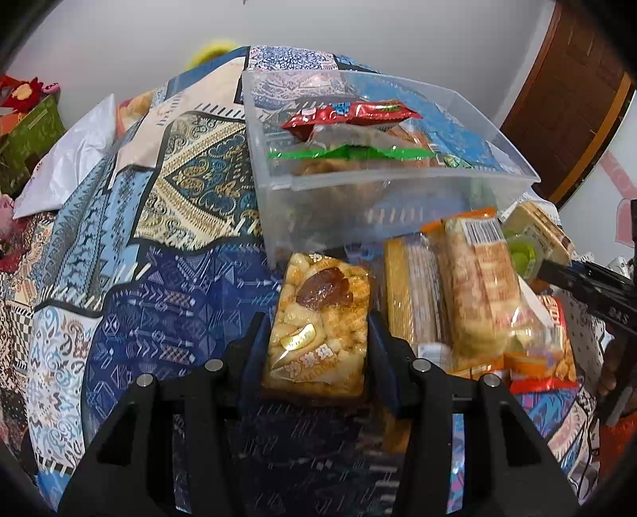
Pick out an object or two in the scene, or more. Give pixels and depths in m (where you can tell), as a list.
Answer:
- green-edged packet (350,153): 0.109 m
- golden puffed-grain snack pack (322,290): 0.102 m
- green box (28,139)
- cracker pack (481,286): 0.093 m
- wafer pack (410,294): 0.111 m
- white bag (67,159)

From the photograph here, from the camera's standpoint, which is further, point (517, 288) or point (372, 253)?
point (372, 253)

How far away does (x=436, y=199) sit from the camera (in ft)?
0.451

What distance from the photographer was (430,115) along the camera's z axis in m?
0.264

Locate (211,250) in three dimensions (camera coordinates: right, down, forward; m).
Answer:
(-0.075, -0.004, 0.159)

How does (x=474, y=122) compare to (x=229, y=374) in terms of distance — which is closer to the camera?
(x=229, y=374)

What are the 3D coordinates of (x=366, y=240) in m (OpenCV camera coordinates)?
(0.032, -0.012, 0.164)

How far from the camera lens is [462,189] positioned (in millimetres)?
136

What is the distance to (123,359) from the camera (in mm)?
106

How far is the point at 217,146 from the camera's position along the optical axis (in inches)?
8.83

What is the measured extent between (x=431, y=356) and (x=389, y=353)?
0.026 metres

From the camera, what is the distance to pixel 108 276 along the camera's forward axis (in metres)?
0.146

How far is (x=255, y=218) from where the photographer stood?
17.4 cm

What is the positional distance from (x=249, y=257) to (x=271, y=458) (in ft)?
0.402

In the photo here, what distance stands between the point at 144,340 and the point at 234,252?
0.083 metres

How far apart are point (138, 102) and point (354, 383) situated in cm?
68.1

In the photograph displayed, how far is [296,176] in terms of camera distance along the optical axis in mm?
100

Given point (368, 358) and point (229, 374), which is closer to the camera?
point (229, 374)
